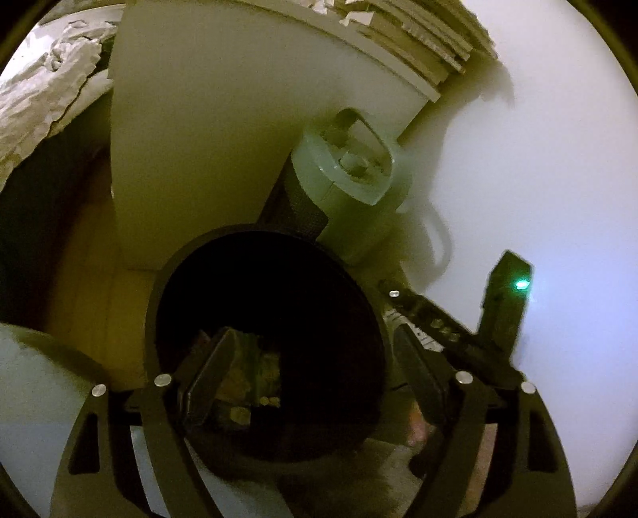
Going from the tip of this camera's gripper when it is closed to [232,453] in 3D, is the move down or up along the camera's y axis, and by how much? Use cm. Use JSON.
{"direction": "down", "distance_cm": 11.5}

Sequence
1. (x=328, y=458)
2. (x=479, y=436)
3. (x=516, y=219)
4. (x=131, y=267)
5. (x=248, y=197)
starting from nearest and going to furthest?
(x=479, y=436) < (x=328, y=458) < (x=516, y=219) < (x=248, y=197) < (x=131, y=267)

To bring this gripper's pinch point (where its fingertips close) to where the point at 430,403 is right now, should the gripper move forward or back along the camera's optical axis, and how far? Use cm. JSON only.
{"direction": "back", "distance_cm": 5.6}

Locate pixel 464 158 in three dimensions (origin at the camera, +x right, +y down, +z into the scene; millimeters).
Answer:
(281, -201, 365)

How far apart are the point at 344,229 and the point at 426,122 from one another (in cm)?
34.7

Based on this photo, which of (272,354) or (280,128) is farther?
(272,354)

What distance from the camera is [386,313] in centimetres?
47.4

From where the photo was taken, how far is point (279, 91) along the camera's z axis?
32.3cm

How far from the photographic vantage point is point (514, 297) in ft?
0.470

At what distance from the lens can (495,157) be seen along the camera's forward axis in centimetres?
31.0

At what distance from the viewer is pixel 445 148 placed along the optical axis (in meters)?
0.400

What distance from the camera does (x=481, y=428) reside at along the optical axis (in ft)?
0.160

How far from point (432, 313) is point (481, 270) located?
0.275 meters

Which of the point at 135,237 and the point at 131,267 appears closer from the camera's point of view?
the point at 135,237

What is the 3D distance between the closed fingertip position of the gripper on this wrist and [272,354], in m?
0.349

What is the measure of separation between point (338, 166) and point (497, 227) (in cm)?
27.9

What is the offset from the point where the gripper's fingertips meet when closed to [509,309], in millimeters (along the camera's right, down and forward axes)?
(151, -1, 12)

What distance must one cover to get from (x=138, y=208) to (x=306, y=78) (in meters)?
0.442

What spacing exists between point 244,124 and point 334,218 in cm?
23.6

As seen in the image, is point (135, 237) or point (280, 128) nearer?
point (280, 128)

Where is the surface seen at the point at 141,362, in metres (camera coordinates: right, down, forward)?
(-0.461, 0.259, 0.500)

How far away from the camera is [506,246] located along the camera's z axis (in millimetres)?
306

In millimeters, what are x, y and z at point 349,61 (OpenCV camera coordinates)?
(58, -331, 292)

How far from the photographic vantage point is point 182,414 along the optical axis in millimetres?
61

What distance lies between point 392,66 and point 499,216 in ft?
1.020

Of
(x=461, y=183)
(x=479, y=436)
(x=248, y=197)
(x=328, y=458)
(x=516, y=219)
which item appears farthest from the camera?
(x=248, y=197)

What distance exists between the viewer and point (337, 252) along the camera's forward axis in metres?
0.376
